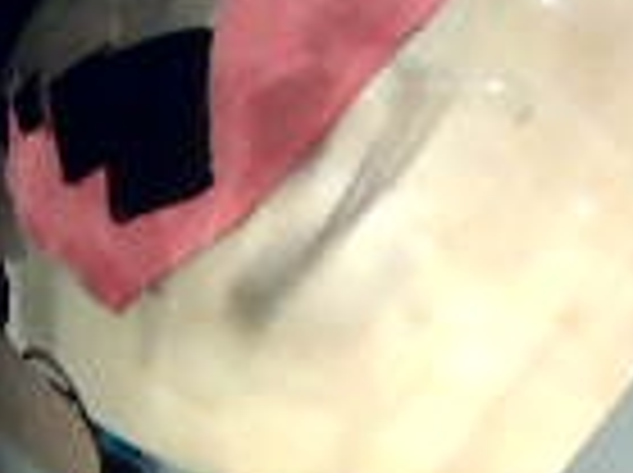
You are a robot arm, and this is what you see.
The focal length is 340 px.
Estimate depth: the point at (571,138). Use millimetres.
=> approximately 176 mm
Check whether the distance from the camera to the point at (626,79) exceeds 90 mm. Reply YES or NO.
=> YES
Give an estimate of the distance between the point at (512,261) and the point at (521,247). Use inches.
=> approximately 0.4 in
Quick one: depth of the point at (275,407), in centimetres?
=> approximately 25.1 cm
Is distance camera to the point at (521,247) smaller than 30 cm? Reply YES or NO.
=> YES
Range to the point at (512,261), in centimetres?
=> approximately 20.2 cm
